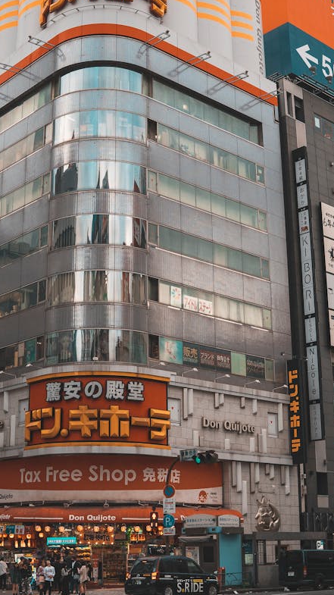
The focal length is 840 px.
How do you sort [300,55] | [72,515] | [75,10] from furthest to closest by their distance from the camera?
[300,55], [75,10], [72,515]

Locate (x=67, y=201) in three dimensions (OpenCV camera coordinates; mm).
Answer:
(-6037, -5767, 50215)

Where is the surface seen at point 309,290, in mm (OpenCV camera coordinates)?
(10195, -511, 60842)

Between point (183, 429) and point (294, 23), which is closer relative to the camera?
point (183, 429)

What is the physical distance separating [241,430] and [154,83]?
23226 mm

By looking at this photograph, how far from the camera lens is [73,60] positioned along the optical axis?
52.8m

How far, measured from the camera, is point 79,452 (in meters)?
46.0

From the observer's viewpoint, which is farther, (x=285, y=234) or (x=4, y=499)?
(x=285, y=234)

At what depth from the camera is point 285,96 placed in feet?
215

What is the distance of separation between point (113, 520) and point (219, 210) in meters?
22.3

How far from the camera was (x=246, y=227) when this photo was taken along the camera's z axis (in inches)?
2323

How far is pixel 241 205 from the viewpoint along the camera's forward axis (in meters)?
59.1

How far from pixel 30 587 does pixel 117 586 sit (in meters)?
6.35

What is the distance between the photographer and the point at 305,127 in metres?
66.0

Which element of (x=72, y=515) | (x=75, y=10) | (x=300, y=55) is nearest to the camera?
(x=72, y=515)

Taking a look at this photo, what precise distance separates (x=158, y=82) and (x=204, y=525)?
28266 mm

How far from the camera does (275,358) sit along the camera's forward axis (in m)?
58.3

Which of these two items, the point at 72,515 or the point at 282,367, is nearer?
the point at 72,515

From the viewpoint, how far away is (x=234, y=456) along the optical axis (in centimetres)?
5298

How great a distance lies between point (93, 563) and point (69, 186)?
861 inches

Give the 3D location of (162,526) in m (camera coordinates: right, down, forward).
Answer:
(-0.28, 12.95, 48.09)

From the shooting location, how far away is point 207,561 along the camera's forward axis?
157ft

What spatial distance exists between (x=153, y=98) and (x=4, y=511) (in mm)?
27240
